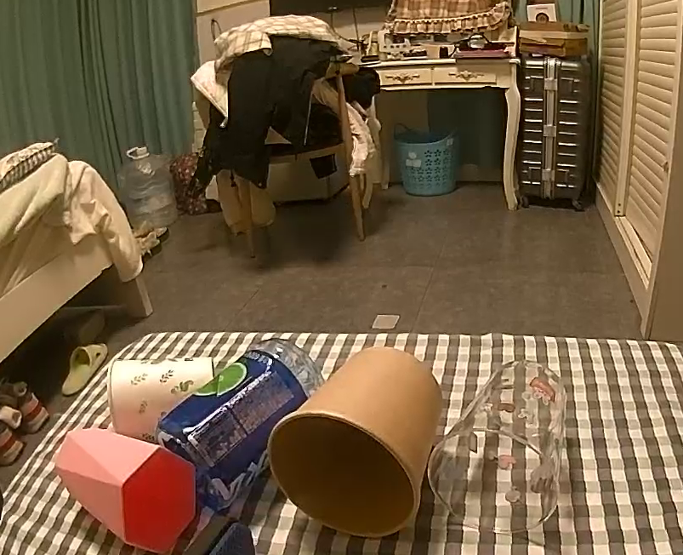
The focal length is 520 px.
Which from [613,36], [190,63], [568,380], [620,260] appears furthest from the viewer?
[190,63]

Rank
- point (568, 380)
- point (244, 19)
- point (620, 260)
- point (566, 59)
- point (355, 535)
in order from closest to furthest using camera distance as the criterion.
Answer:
point (355, 535)
point (568, 380)
point (620, 260)
point (566, 59)
point (244, 19)

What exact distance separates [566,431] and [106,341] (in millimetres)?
1698

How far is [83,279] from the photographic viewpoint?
4.970ft

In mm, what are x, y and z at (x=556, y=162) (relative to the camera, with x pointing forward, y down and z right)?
(2183, -546, 931)

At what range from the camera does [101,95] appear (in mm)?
3355

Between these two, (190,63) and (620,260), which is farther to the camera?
(190,63)

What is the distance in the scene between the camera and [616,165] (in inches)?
74.78

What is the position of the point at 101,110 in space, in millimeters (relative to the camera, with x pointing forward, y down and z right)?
(3399, -1244, -1783)

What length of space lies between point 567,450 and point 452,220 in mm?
2023

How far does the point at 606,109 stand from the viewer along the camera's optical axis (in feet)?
6.825

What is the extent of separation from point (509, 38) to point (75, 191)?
6.529 ft

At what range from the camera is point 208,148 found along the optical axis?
2006 millimetres

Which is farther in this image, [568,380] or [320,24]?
[320,24]

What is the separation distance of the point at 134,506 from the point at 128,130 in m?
3.665

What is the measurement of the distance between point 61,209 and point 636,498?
1551 millimetres

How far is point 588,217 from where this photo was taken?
2171mm

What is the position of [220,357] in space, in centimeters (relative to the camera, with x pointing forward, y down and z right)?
(48.4, 7.1, -11.6)

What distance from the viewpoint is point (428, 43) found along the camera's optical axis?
7.549 feet

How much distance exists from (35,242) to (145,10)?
2.460m

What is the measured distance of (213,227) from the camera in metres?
2.644

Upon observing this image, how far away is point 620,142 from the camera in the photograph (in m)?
1.805

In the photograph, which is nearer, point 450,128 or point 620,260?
point 620,260
